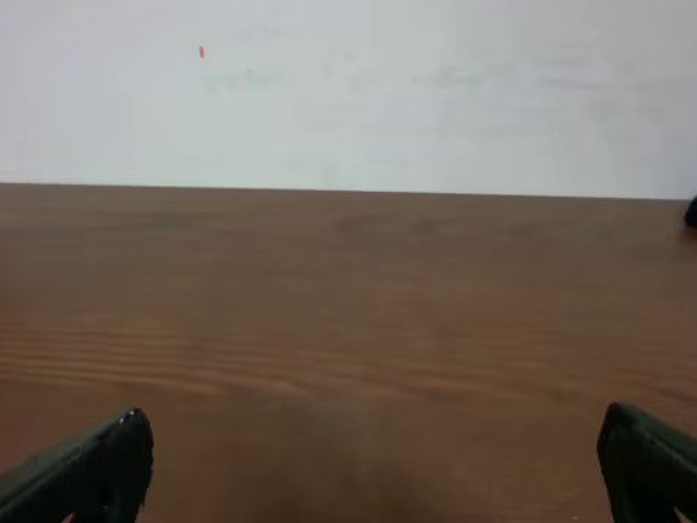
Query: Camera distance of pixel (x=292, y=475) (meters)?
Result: about 0.270 meters
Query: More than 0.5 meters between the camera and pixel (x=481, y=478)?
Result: no
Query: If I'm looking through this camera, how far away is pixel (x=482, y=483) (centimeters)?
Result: about 26.4 centimeters
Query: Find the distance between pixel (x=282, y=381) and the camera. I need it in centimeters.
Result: about 33.3 centimeters
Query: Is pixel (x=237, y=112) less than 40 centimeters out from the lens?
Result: no
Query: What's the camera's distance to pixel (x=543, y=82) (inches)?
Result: about 21.5 inches
